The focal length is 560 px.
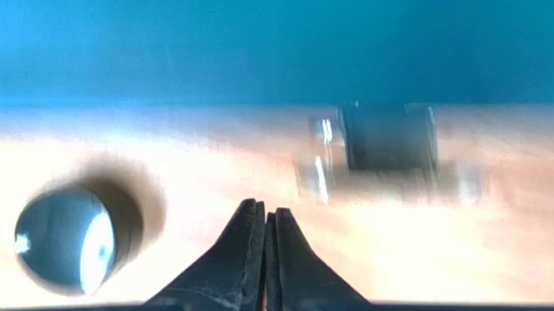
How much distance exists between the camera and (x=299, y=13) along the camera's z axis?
0.268 ft

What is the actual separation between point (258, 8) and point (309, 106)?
0.02m

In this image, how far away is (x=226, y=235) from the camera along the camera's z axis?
0.390 ft

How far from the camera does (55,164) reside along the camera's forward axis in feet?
0.84

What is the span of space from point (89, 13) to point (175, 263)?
0.18 meters

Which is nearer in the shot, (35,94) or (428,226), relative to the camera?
(35,94)

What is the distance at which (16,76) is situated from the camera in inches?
3.37

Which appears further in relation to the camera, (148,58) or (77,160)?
(77,160)

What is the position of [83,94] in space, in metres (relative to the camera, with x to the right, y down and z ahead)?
(-0.030, -0.009, 0.085)

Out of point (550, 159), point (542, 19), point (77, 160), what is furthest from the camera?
point (77, 160)

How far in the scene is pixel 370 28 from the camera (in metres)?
0.08

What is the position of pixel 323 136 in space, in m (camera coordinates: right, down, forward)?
(0.020, -0.008, 0.240)

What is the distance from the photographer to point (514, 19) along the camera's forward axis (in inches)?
3.11

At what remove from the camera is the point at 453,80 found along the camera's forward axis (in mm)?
80

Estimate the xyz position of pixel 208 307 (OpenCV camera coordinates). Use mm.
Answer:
(-10, 22, 81)

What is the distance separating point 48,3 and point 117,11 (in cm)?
1.1

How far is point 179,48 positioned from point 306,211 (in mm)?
169

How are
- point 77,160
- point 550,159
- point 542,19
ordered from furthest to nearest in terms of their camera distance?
point 77,160 > point 550,159 > point 542,19

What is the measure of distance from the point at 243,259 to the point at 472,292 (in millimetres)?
170

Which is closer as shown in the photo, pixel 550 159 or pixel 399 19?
pixel 399 19

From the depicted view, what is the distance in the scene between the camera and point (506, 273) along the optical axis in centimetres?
23.9

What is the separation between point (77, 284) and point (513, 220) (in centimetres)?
18.4

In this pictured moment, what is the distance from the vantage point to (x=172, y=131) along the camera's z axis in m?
0.25
